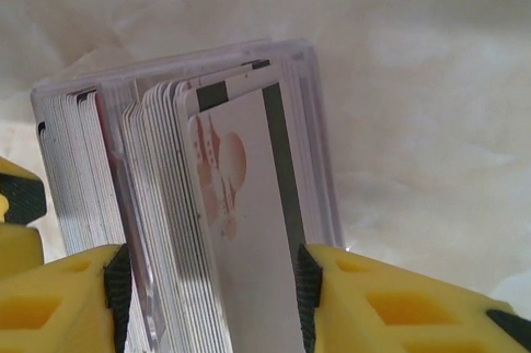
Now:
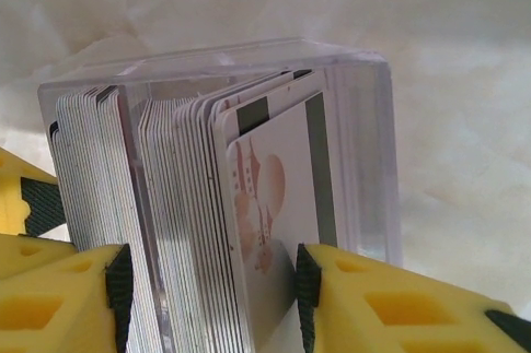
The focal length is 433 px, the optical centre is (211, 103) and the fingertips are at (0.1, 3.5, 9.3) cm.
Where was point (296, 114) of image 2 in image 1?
[253, 99]
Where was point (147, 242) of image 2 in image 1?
[126, 226]
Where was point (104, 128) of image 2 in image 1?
[84, 123]
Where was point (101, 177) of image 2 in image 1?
[83, 169]
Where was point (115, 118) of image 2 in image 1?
[93, 113]
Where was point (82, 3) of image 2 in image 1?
[74, 20]
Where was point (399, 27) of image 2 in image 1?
[355, 24]
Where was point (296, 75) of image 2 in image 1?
[254, 67]
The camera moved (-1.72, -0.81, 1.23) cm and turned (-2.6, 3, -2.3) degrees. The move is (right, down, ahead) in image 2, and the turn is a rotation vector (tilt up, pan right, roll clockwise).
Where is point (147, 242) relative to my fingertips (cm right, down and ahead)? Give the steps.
Match in image 1: (126, 226)
Lens distortion: small
Without the rotation = (126, 226) rotated by (2.6, -3, 2.3) degrees = (99, 202)
Shift in x = 99 - 147 = -48 px
Pixels from centre = 99 - 211 = -112 px
Depth = (focal length * move right - pixels from centre * move ahead) / shift = (433 * (-1.72) - (-112) * 1.23) / (-48) = (-744.76 - (-137.76)) / (-48) = -607 / (-48) = 12.6 cm
Right of the camera = (x - centre x) * depth / focal length = (147 - 211) * 12.6 / 433 = -1.9 cm
Down from the camera = (y - centre y) * depth / focal length = (242 - 103) * 12.6 / 433 = 4.0 cm
From the fingertips = (right, down, depth) - fingertips = (-1.9, 4.0, 12.6) - (0.1, 3.5, 9.3) = (-2.0, 0.5, 3.3) cm
Would closing now pinch that exact spot? no
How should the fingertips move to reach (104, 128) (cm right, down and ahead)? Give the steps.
Match in image 1: (84, 123)
Lens distortion: small
Without the rotation = (84, 123) rotated by (2.6, -3, 2.3) degrees = (59, 98)
Shift in x = 59 - 104 = -45 px
Pixels from centre = 59 - 211 = -152 px
Depth = (focal length * move right - pixels from centre * move ahead) / shift = (433 * (-1.72) - (-152) * 1.23) / (-45) = (-744.76 - (-186.96)) / (-45) = -557.8 / (-45) = 12.4 cm
Right of the camera = (x - centre x) * depth / focal length = (104 - 211) * 12.4 / 433 = -3.1 cm
Down from the camera = (y - centre y) * depth / focal length = (128 - 103) * 12.4 / 433 = 0.7 cm
From the fingertips = (right, down, depth) - fingertips = (-3.1, 0.7, 12.4) - (0.1, 3.5, 9.3) = (-3.2, -2.8, 3.1) cm
Would closing now pinch that exact spot? no
